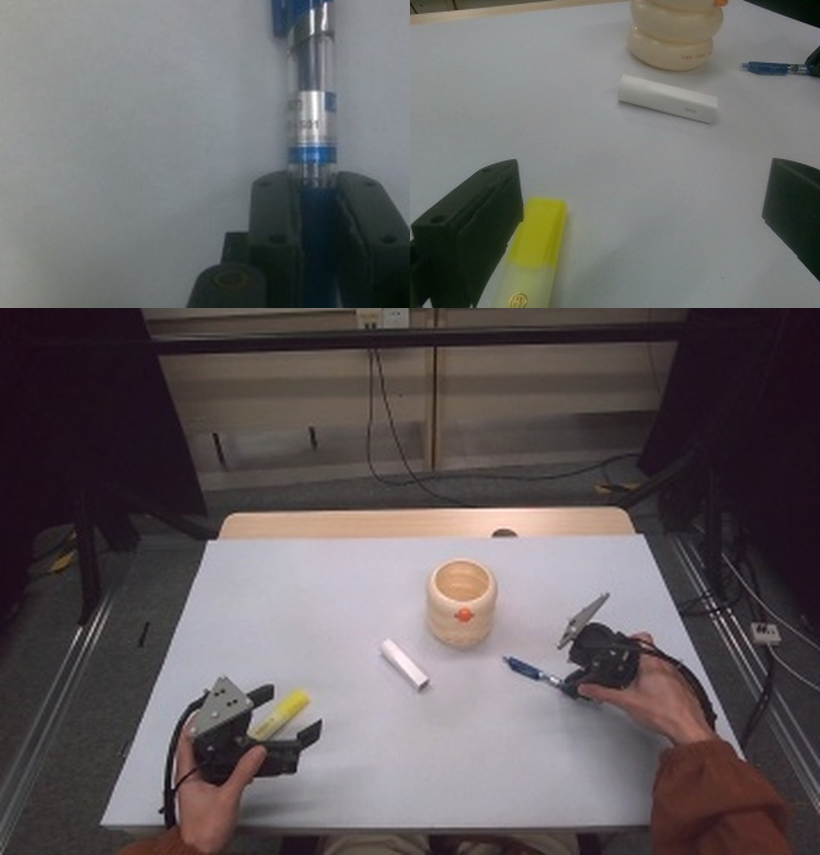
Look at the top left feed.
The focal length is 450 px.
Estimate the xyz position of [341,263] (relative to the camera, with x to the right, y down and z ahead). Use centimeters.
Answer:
(2.5, 2.0, 7.8)

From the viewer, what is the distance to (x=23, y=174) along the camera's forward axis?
11.8cm

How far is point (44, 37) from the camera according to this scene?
4.72 inches

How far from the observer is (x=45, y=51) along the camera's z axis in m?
0.119

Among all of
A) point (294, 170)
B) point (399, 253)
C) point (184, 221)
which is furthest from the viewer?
point (184, 221)

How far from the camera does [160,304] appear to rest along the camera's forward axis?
11.1 cm

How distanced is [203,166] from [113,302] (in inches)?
1.60

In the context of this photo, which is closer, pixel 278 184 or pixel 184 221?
pixel 278 184

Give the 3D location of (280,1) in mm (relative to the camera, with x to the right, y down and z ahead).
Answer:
(16, -31, 91)

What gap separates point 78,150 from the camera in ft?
0.383

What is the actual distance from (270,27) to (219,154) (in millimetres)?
34

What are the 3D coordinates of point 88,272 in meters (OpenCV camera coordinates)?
(-0.028, 0.030, 0.114)

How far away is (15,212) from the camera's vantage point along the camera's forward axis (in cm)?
11.8

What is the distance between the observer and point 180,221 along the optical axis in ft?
0.367

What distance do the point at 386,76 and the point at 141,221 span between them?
0.233ft

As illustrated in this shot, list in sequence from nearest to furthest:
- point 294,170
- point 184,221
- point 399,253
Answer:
1. point 399,253
2. point 294,170
3. point 184,221

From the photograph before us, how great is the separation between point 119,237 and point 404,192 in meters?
0.072

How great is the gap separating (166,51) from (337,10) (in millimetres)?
44

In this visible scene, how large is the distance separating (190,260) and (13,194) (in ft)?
0.155

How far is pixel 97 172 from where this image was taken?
116 millimetres

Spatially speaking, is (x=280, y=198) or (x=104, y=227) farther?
(x=104, y=227)

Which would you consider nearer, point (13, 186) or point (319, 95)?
point (319, 95)

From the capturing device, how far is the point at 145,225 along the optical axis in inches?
4.45
